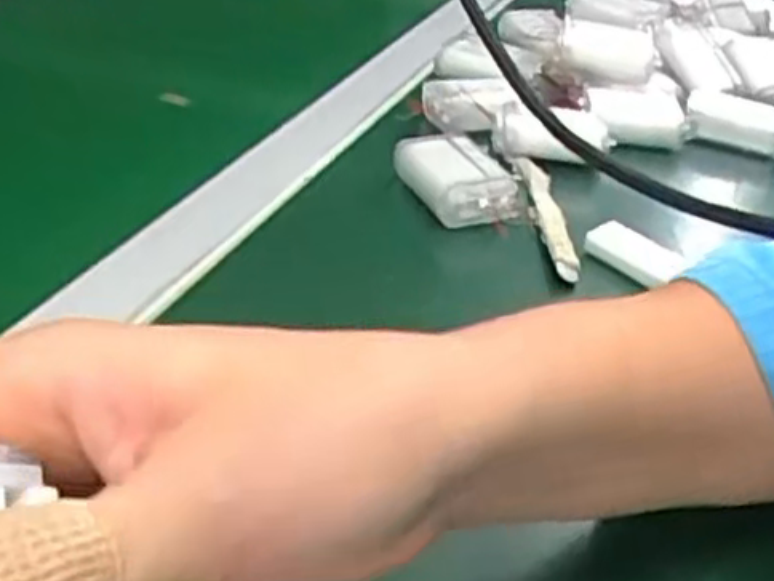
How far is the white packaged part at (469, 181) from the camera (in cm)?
48.8
